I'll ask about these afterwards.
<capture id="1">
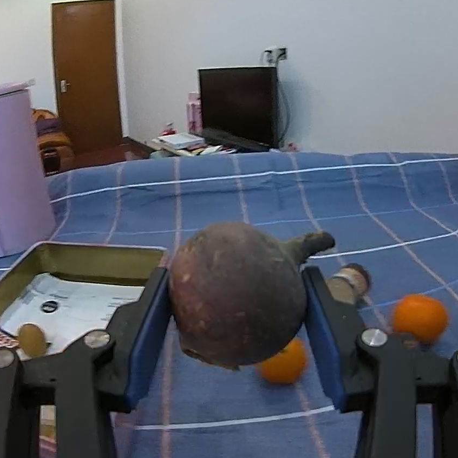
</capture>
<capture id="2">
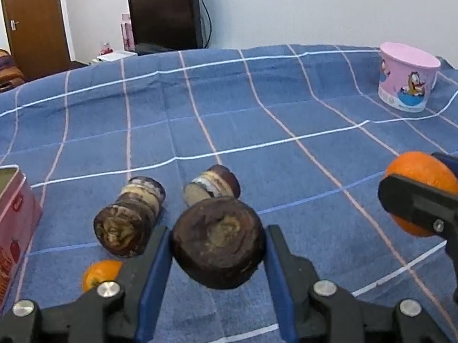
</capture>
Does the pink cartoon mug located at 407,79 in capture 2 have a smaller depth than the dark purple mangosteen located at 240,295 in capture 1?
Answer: No.
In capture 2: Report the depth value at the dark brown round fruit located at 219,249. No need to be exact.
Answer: Roughly 11cm.
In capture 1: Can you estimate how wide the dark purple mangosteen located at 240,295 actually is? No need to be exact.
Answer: Roughly 4cm.
